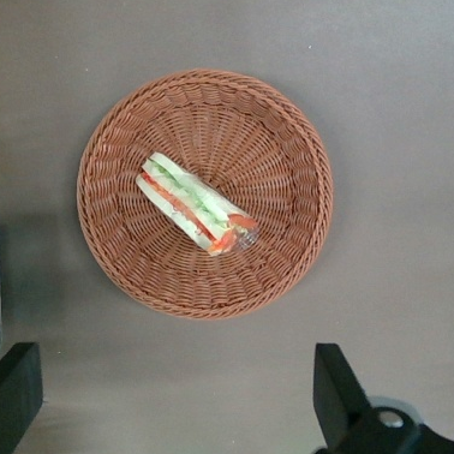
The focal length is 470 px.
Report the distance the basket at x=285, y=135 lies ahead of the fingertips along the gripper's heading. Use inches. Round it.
For the fingertips to be even with the basket at x=285, y=135, the arm must advance 16 in.

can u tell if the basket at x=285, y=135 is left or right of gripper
Horizontally, the basket at x=285, y=135 is offset from the gripper to the right.

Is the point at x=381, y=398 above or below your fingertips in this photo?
In the photo, the point at x=381, y=398 is below the fingertips.

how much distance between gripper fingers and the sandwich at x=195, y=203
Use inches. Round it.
Straight-line range from the fingertips to the sandwich at x=195, y=203: 13 in.

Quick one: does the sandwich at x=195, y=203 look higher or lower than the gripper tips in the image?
The sandwich at x=195, y=203 is higher in the image.

